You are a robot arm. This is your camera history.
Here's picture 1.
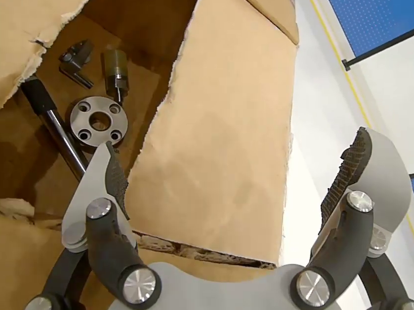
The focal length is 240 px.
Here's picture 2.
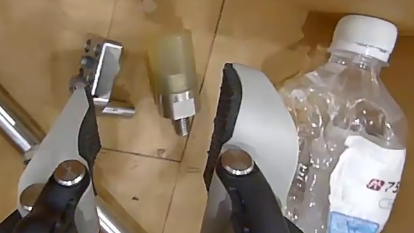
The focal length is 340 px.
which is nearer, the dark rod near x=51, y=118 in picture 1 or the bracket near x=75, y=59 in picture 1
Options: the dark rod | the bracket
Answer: the dark rod
